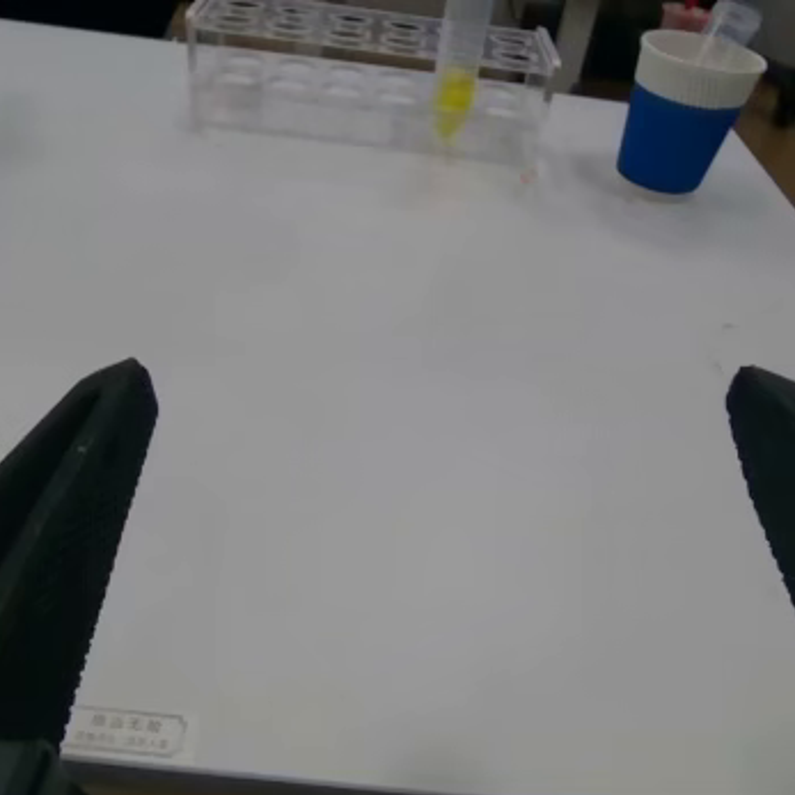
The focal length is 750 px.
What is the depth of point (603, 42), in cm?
286.5
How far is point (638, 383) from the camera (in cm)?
36.3
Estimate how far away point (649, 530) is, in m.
0.296
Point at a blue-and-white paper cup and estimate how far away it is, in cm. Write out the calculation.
Position in the image: (699, 72)
Opposite edges: (631, 103), (732, 124)
Apparent size = √((732 − 631)² + (124 − 103)²) = 103 px
Real size ≈ 6.3 cm
Depth = focal length × real size / apparent size = 750 × 6.3 / 103 = 45.9 cm
